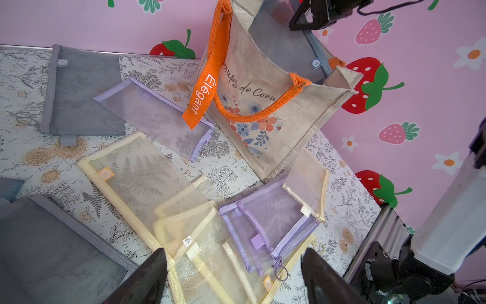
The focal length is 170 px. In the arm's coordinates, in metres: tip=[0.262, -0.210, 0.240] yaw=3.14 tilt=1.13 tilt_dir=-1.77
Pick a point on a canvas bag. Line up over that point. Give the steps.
Canvas bag: pixel (263, 78)
Where the gripper would land: (181, 276)
Error right in the picture ≈ 0.060 m
Error up in the picture ≈ 0.246 m
Picture right, in the arm's axes = (cos(yaw), sin(yaw)) = (cos(3.14), sin(3.14)) = (-1.000, 0.002)
Picture up, in the arm's axes = (-sin(yaw), cos(yaw)) = (-0.002, -1.000)
Move = error right * picture right + error up * picture up = 0.060 * (-1.000, 0.002) + 0.246 * (-0.002, -1.000) = (-0.060, -0.246) m
Goal = tip + move = (0.262, -0.210) + (-0.060, -0.246) = (0.202, -0.456) m
Distance to move = sqrt((-0.060)^2 + (-0.246)^2) = 0.253 m
Lined up already (within 0.02 m)? 0.253 >= 0.02, so no
